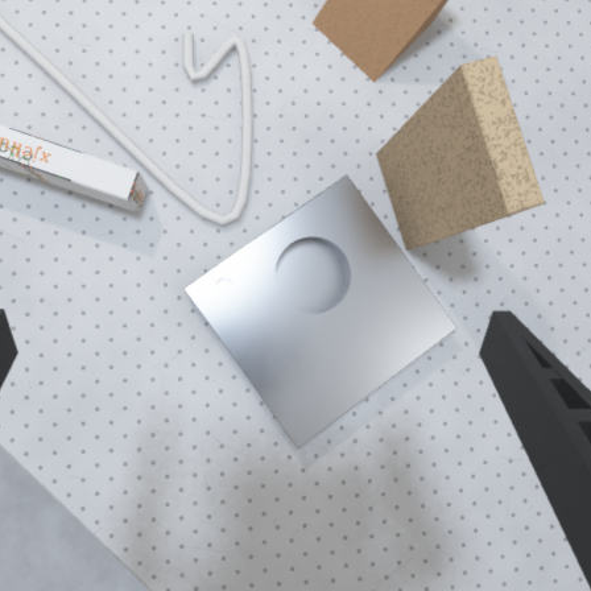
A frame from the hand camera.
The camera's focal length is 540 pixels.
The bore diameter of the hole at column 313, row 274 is 4cm.
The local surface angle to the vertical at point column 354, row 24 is 37 degrees.
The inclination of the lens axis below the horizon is 82 degrees.
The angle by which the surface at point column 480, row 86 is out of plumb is 90 degrees.
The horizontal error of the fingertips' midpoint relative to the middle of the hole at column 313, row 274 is 5cm.
